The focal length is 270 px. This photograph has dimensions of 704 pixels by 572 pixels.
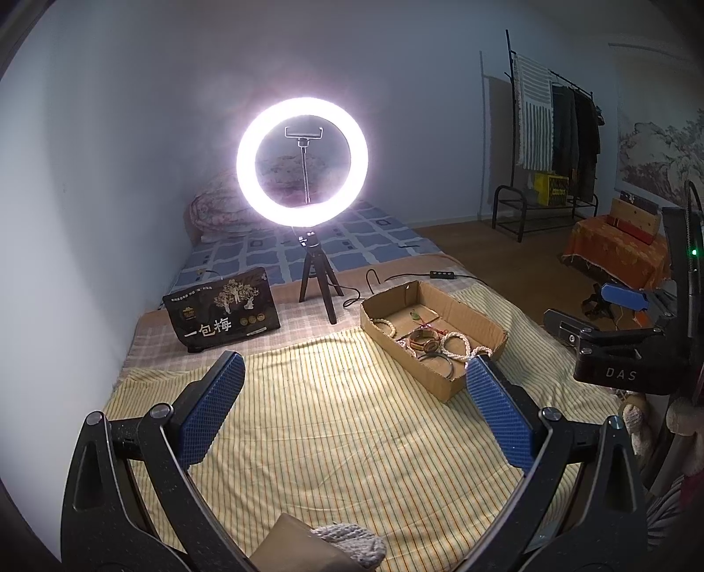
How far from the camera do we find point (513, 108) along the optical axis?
145.5cm

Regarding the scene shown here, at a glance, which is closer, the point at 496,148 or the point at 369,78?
the point at 369,78

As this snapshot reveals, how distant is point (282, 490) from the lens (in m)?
0.27

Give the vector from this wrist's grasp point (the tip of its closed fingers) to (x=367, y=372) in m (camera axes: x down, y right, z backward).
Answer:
(0.134, 0.026, -0.334)

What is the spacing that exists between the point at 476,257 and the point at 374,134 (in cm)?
107.2

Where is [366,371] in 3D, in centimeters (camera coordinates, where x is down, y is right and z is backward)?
(16.7, 2.4, -46.7)

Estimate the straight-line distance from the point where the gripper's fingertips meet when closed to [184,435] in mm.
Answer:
89

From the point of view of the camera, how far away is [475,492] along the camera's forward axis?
24.6 centimetres

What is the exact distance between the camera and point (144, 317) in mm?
613

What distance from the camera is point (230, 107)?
129.9 centimetres

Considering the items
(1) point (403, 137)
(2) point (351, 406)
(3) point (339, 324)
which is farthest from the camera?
(1) point (403, 137)

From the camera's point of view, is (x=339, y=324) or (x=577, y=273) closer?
(x=339, y=324)

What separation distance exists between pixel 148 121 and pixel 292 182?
734 mm

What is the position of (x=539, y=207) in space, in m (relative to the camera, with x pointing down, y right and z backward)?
(-0.581, 1.537, -1.797)

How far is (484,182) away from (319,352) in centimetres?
223.3

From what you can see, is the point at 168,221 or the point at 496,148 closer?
the point at 168,221

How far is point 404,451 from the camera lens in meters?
0.32

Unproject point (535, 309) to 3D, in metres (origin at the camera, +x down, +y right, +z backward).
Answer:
(0.152, 0.871, -1.077)

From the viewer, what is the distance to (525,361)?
43.8 cm

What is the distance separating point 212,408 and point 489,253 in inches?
72.79

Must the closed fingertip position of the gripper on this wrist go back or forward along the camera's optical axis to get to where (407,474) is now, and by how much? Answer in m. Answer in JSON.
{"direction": "forward", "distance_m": 0.160}

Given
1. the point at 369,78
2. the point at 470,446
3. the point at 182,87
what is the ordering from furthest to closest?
the point at 369,78 → the point at 182,87 → the point at 470,446

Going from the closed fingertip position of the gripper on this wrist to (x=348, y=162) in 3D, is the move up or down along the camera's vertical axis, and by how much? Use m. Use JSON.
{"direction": "up", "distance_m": 0.264}

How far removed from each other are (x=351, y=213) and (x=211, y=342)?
1092 millimetres

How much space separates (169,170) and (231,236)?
0.46 meters

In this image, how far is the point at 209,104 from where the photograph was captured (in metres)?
1.24

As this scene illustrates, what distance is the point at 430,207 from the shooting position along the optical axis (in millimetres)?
2071
